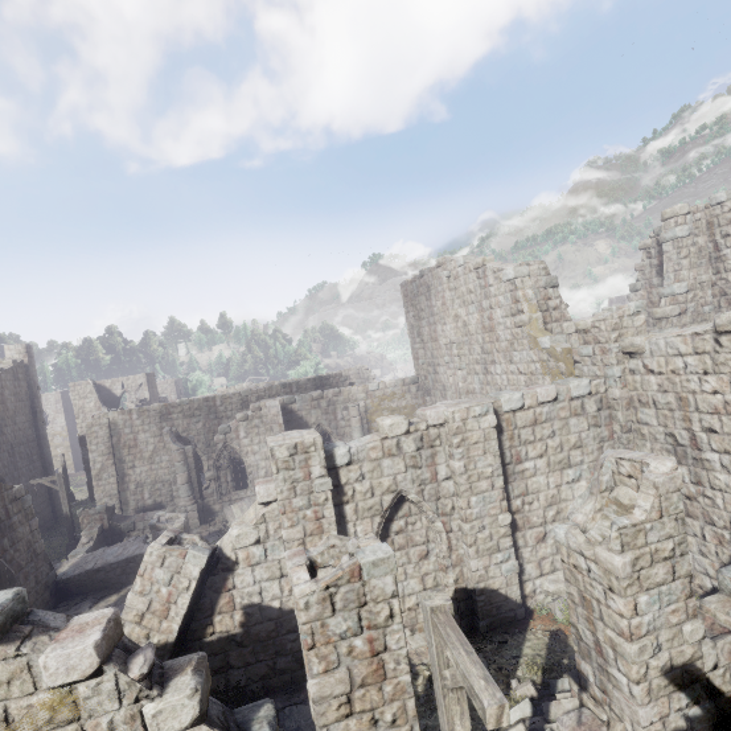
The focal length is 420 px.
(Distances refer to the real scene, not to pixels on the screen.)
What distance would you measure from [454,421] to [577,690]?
5.83 meters

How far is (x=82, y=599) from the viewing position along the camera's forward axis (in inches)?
630

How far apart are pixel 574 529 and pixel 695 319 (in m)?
17.0

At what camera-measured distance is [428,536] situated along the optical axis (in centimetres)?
1151

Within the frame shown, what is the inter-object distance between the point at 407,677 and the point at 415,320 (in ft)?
72.4

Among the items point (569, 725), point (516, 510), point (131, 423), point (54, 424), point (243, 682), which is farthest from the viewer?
point (54, 424)

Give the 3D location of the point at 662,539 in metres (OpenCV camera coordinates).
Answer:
(4.45, 2.64, 6.49)

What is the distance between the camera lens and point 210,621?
9.71 m

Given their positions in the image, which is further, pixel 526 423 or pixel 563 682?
pixel 526 423

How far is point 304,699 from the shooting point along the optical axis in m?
9.71

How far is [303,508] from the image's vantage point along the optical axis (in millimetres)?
10014

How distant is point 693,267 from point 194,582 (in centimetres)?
2264

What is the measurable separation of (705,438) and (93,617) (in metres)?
13.0

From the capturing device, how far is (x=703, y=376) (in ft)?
34.3

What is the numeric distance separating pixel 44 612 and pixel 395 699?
4.66 m

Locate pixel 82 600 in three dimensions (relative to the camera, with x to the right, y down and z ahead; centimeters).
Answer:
(-1112, 927, 1590)

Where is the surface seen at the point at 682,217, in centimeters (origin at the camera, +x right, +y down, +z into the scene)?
(1366, -634, 1907)

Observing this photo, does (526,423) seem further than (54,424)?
No

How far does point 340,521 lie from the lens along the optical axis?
10.6m

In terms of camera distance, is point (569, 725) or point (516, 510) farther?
point (516, 510)

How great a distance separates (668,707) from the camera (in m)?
6.46

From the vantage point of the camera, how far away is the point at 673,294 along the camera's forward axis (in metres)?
19.1

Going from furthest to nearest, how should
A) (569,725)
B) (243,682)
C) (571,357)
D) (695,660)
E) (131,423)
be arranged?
(131,423)
(571,357)
(243,682)
(569,725)
(695,660)
